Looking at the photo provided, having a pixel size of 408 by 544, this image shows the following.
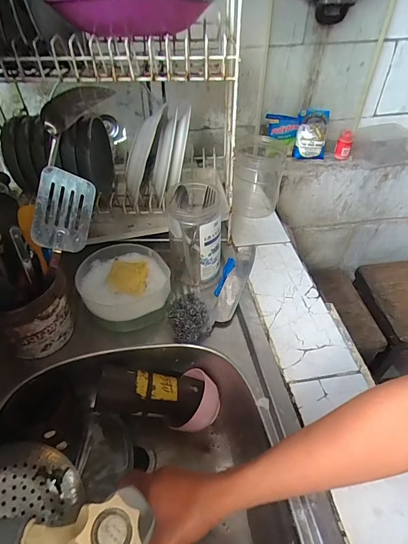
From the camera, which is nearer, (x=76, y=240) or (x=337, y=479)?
(x=337, y=479)

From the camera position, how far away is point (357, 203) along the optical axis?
1.092 m

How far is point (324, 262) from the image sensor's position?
50.41 inches

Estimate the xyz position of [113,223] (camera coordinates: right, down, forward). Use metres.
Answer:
(-0.194, -0.104, 0.753)

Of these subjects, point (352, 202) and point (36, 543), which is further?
point (352, 202)

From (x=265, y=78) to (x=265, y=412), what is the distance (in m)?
0.879

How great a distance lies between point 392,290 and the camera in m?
1.109

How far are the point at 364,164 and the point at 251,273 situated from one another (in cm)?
58.5

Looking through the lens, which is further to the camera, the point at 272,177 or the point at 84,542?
the point at 272,177

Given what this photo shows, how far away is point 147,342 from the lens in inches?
22.49

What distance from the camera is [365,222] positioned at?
1146 mm

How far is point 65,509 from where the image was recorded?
0.484 m

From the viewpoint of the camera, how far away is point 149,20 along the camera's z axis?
476 millimetres

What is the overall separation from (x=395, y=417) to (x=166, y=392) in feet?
1.057

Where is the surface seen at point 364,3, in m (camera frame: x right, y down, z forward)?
(0.345, -0.579, 0.761)

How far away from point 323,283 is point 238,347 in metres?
0.624

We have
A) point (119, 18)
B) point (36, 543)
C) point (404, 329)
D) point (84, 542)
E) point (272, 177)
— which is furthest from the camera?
point (404, 329)

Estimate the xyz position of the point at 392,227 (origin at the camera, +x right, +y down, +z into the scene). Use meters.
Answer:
(0.631, -0.149, 1.186)

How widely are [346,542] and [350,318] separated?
70.6 cm

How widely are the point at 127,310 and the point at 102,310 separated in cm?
3.8

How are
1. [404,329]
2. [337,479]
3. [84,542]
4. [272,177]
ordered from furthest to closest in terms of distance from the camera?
[404,329] > [272,177] > [337,479] > [84,542]

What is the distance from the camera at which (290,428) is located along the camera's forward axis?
470 millimetres

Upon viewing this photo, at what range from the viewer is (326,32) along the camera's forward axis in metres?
0.852
